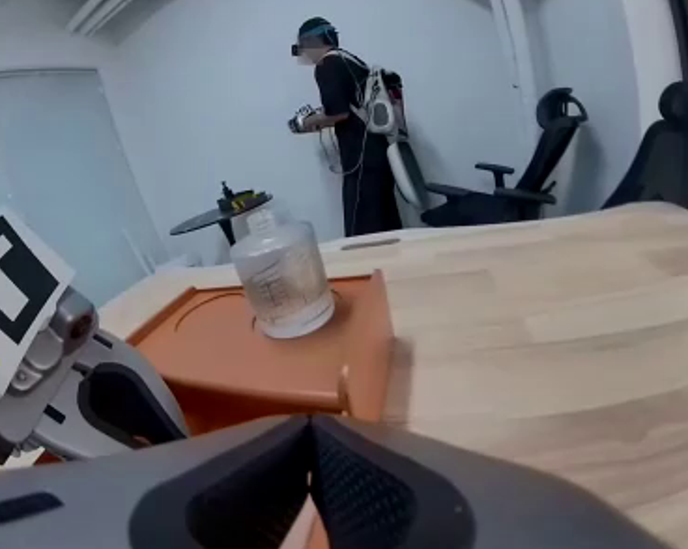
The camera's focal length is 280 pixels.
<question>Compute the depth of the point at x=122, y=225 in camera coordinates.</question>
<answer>about 6.5 ft</answer>
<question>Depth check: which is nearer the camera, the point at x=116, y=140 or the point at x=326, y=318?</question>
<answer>the point at x=326, y=318</answer>
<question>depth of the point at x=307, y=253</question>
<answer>about 0.7 ft</answer>
